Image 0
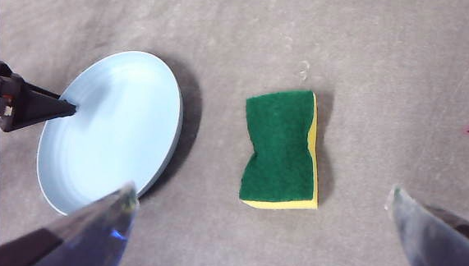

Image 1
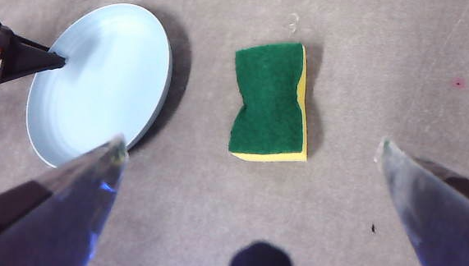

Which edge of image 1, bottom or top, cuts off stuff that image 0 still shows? Top
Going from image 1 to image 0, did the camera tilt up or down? Up
